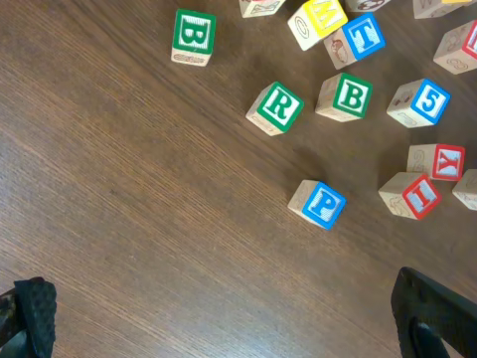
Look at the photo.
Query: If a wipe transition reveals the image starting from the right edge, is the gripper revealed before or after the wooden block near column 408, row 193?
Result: after
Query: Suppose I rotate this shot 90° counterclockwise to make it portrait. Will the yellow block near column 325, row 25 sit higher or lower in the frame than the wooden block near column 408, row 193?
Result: lower
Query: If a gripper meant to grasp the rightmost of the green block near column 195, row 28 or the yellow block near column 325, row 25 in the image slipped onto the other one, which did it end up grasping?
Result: the green block
